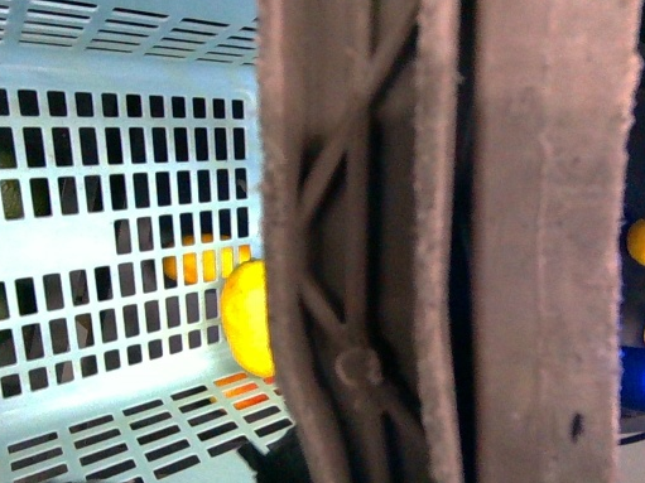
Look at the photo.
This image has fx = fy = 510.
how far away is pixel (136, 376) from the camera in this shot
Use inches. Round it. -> about 13 inches
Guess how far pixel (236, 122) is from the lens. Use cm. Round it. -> about 35 centimetres
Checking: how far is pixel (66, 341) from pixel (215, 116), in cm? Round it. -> about 17 centimetres
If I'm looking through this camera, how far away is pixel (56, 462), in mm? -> about 272 millimetres
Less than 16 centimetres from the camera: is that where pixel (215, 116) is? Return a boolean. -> false
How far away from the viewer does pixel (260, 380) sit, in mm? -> about 341 millimetres
